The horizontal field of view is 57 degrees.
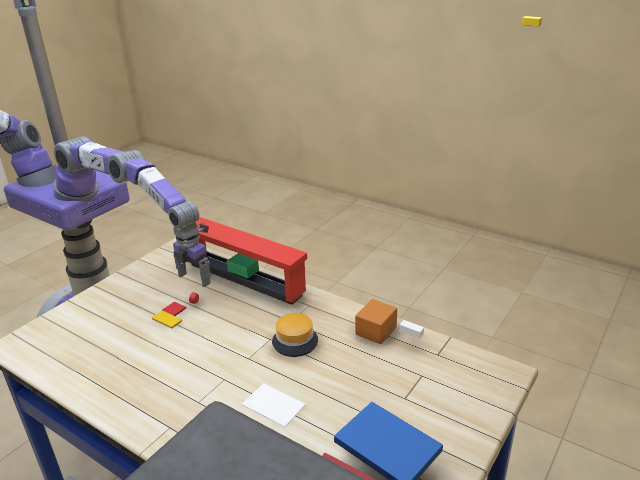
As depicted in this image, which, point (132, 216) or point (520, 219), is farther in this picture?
point (132, 216)

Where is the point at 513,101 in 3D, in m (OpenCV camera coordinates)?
(1.092, -0.782, 3.332)

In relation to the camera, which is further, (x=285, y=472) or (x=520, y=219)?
(x=520, y=219)

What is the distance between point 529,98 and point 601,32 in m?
0.482

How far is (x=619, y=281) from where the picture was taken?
128.39 inches

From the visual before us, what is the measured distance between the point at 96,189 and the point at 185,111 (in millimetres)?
2868

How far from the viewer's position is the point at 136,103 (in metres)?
5.229

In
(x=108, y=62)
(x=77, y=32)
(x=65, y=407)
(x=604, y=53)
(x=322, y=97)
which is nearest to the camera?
(x=65, y=407)

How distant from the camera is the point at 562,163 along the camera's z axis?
10.914 feet

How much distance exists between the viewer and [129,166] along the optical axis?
72.01 inches

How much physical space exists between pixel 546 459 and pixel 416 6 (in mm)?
2496

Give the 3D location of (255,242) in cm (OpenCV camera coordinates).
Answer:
(-20.9, 0.8, 191.5)

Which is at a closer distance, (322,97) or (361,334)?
(361,334)

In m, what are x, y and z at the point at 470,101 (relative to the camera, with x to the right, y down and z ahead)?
(0.886, -0.815, 3.476)

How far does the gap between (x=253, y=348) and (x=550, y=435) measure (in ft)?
4.468

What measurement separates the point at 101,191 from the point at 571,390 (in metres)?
2.113

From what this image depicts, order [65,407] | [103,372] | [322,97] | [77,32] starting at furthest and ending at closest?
1. [77,32]
2. [322,97]
3. [103,372]
4. [65,407]

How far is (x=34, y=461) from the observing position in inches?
90.88

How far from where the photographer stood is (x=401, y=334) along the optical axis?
68.88 inches

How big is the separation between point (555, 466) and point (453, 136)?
205.3 centimetres

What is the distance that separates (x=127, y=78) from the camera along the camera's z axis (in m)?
5.082

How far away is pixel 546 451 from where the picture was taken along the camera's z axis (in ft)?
7.492

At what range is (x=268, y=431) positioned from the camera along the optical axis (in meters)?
1.098
